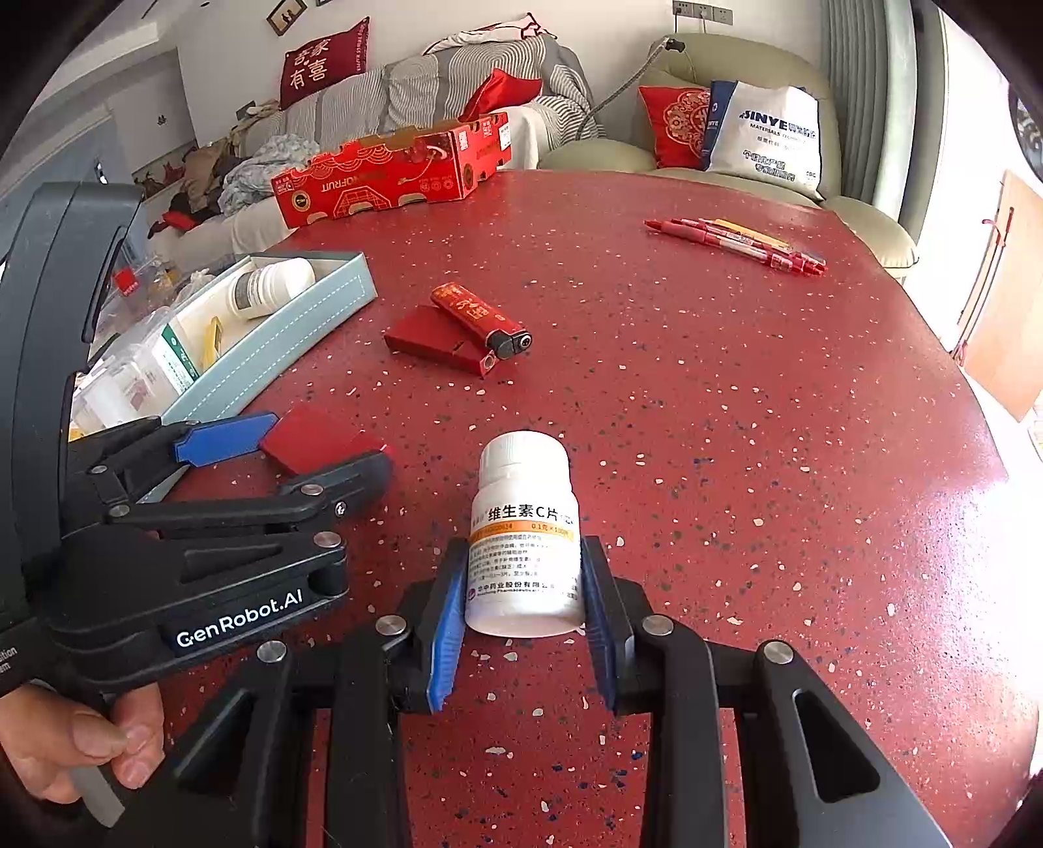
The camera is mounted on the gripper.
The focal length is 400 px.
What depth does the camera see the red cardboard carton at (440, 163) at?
The red cardboard carton at (440, 163) sits about 36.9 centimeters away.
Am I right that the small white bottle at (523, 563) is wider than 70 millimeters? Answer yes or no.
No
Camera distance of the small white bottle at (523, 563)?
Around 9.4 centimeters.
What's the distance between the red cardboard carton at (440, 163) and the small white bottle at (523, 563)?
About 45.7 centimeters apart.
